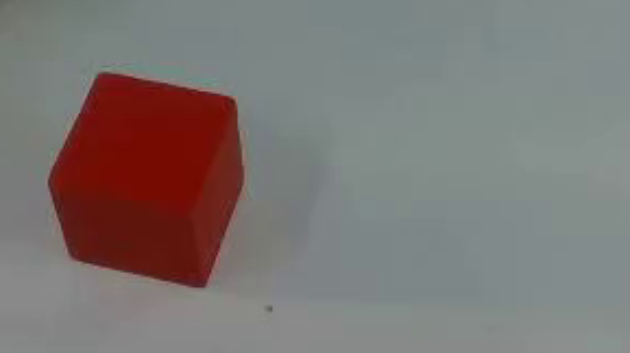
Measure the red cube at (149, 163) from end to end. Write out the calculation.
Physical size ≈ 6.6 cm
Edges: (126, 270), (168, 83)
Size in the image = √((168 − 126)² + (270 − 83)²) = 192 px
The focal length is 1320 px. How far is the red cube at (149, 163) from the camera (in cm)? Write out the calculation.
Distance = focal length × physical size ÷ size in the image = 1320 × 6.6 ÷ 192 = 45.4 cm
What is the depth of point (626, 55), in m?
0.517
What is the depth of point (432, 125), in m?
0.496
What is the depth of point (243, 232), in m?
0.467
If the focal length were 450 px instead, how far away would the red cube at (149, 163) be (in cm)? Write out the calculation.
Distance = focal length × physical size ÷ size in the image = 450 × 6.6 ÷ 192 = 15.5 cm
